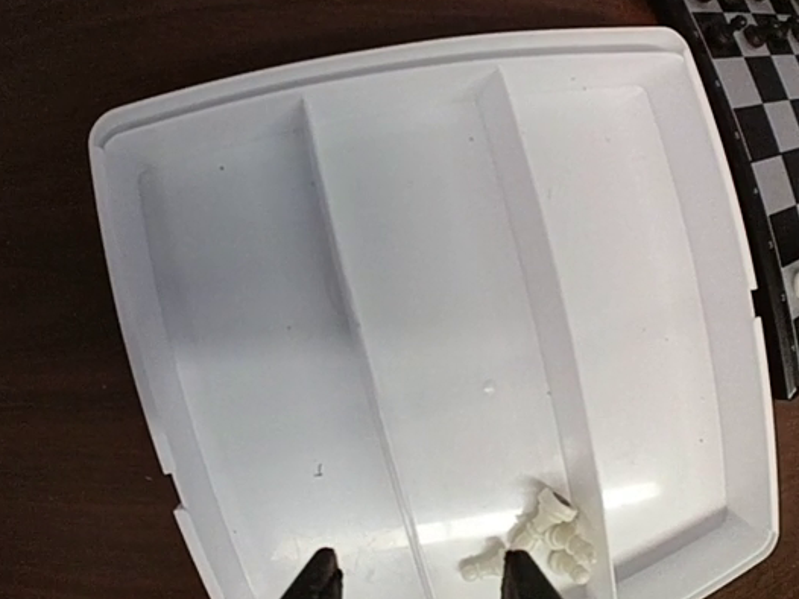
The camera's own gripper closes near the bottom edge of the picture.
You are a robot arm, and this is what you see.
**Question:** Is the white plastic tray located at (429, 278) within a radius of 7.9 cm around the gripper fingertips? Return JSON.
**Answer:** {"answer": false}

